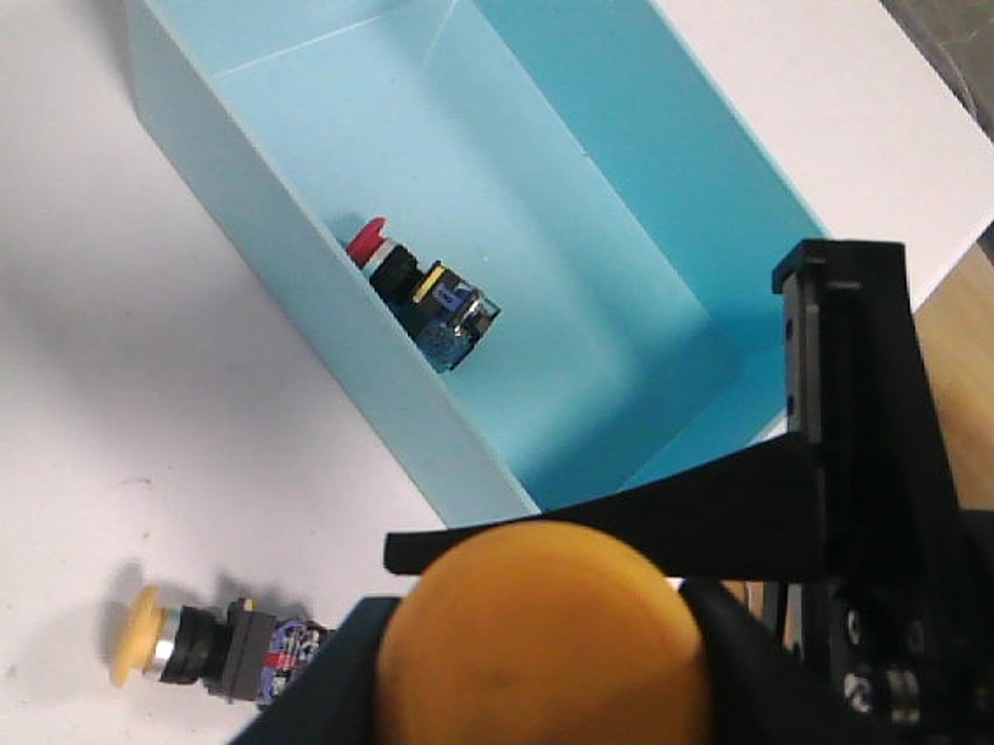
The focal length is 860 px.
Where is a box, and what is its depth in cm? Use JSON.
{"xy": [546, 147], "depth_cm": 51.3}
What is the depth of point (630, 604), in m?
0.091
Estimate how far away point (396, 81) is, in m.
0.479
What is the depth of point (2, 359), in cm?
36.1
